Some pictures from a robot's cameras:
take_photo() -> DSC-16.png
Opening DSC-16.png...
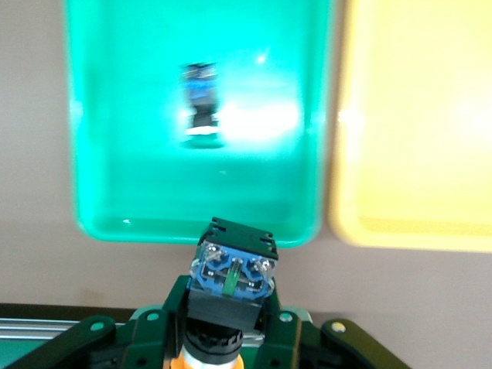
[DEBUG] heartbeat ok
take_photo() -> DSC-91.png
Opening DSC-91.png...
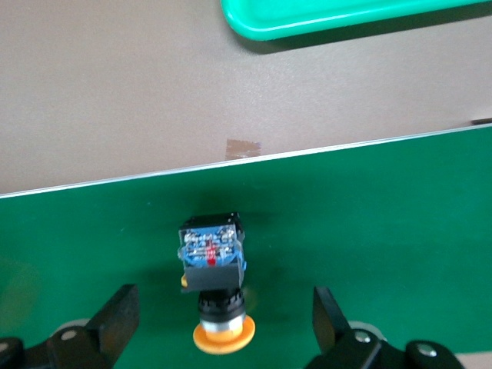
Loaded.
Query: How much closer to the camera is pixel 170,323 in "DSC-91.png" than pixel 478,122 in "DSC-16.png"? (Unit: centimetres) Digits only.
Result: 11.4
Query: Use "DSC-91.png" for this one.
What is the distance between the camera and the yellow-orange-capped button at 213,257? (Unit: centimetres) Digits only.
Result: 15.5
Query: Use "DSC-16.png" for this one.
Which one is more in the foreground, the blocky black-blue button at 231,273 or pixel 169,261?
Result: blocky black-blue button at 231,273
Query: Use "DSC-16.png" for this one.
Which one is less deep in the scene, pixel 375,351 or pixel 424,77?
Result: pixel 375,351
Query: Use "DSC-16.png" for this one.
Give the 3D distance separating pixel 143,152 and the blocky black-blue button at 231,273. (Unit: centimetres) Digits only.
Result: 23.2
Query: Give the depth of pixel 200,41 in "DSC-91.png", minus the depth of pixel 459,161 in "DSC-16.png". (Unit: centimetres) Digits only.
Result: -8.1
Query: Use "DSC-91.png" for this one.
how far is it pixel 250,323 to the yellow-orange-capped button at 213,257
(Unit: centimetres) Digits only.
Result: 4.9
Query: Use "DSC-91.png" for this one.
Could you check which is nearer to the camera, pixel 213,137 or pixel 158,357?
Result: pixel 158,357
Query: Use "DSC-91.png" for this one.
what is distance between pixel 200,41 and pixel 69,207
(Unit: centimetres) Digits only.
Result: 16.1
